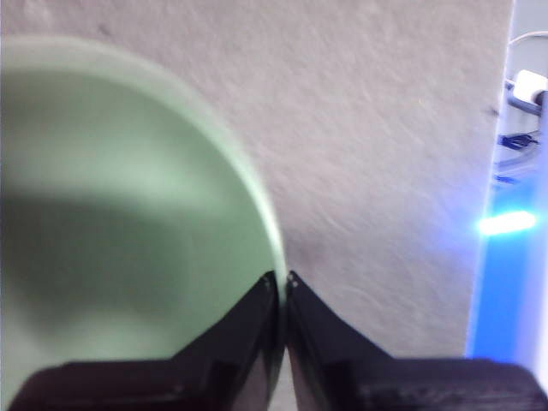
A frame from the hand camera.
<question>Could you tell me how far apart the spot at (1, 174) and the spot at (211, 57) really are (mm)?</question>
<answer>141 millimetres</answer>
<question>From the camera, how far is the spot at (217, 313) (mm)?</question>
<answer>162 millimetres</answer>
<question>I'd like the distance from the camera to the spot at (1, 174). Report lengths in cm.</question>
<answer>15.1 centimetres</answer>
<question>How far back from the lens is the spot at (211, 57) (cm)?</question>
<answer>24.6 centimetres</answer>
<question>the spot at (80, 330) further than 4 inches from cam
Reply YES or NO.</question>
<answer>YES</answer>
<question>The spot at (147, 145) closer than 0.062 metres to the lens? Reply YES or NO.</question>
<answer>NO</answer>
